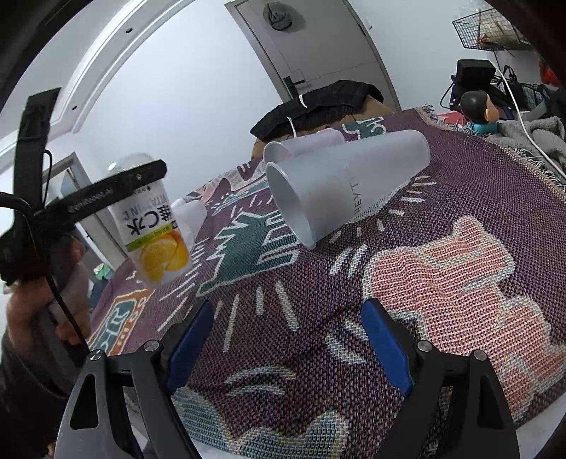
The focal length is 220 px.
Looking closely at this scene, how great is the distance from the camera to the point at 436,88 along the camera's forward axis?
0.695 metres

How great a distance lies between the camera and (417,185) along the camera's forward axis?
201 millimetres

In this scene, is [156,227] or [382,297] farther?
[156,227]

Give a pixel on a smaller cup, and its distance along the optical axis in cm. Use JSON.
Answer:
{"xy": [301, 144], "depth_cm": 31.4}

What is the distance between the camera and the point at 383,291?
129 millimetres

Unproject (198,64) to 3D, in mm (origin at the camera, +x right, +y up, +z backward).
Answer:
(-731, 1487, -1251)

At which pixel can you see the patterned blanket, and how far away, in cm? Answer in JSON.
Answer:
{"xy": [442, 268], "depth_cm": 11.5}

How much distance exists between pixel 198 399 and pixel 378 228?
19.9 centimetres

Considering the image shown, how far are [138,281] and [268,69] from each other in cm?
168.1

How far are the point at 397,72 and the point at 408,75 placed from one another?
0.542 ft

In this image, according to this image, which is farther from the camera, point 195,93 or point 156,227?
point 195,93

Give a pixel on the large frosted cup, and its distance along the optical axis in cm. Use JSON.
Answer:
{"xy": [340, 190], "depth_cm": 16.2}

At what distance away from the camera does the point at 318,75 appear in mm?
1272

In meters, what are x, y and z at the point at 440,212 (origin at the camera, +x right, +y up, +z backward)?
(0.127, 0.025, -0.146)

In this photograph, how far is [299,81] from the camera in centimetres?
131.7

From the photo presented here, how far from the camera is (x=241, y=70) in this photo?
1294 millimetres

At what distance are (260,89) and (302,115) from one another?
42.56 inches

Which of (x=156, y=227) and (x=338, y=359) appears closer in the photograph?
(x=338, y=359)

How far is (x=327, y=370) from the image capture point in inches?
4.14

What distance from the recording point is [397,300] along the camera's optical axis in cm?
11.9
